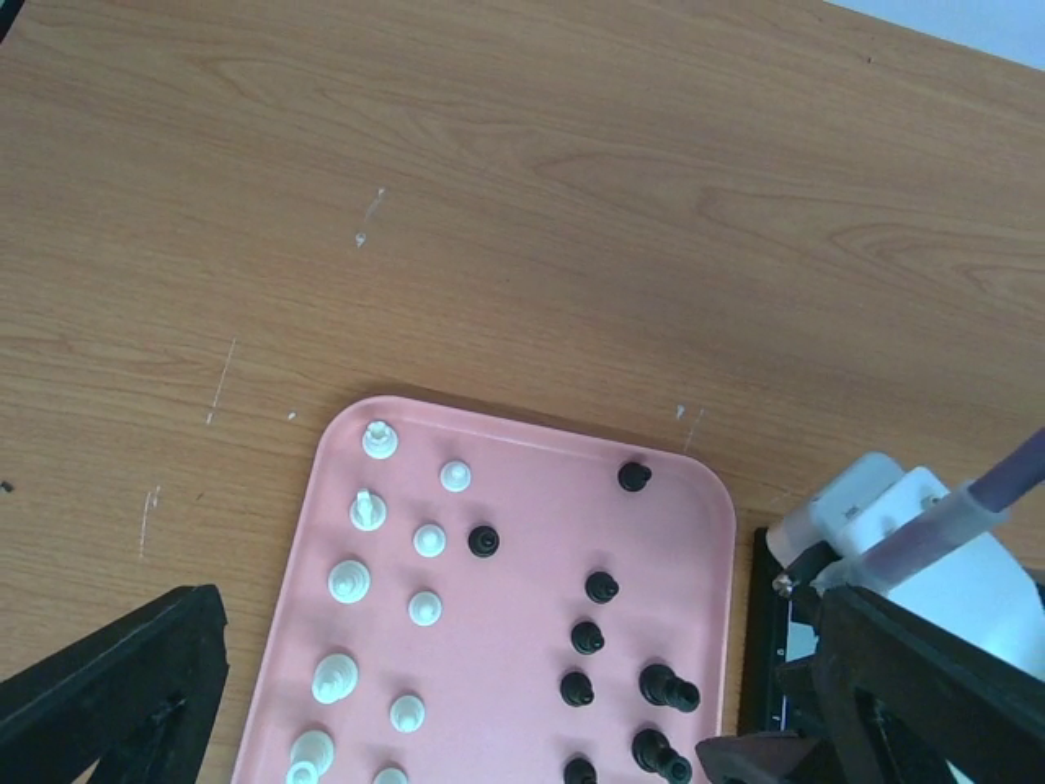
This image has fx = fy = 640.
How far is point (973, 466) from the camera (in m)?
0.39
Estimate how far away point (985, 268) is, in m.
0.43
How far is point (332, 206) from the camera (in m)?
0.36
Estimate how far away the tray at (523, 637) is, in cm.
31.9
